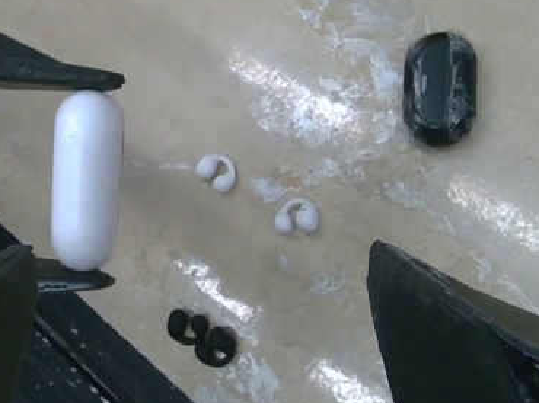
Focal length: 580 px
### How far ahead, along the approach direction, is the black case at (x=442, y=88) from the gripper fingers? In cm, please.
16.2 cm more.

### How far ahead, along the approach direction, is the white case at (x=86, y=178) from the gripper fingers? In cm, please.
4.7 cm more.

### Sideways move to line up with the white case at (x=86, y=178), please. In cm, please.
Around 4.0 cm left.

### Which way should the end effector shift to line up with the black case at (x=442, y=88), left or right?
Right.

